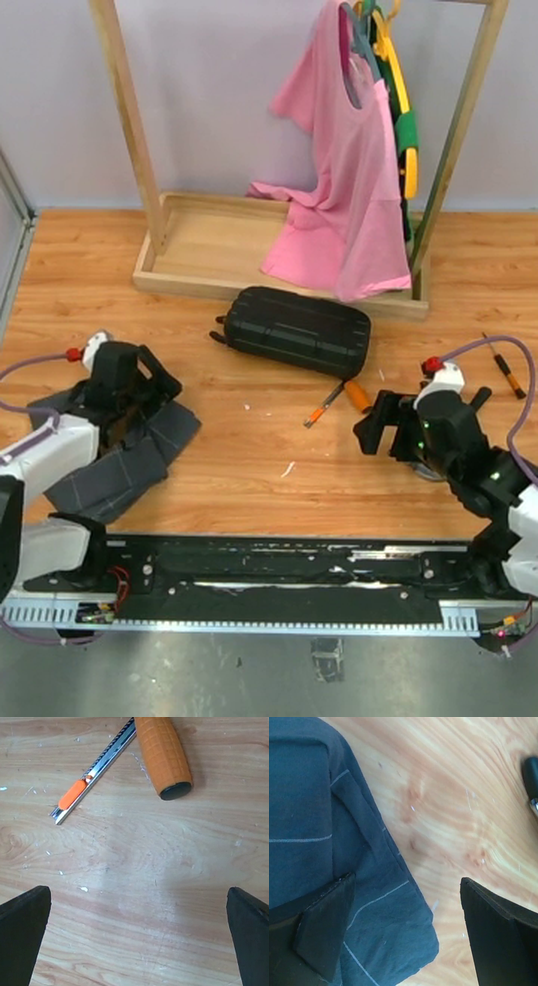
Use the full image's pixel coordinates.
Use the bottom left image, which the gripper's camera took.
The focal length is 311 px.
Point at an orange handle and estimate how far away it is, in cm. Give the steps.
Position in the image: (162, 751)
Edge pixels: (142, 757), (180, 743)
Size in the image = √((180 − 142)² + (757 − 743)²) = 40 px
True size ≈ 2.6 cm
Distance from the camera = focal length × true size / size in the image = 311 × 2.6 / 40 = 20.2 cm
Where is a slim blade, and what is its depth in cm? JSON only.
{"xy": [93, 773], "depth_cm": 23.8}
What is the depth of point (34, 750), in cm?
26.6
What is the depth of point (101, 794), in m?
0.238
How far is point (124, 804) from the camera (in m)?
0.230
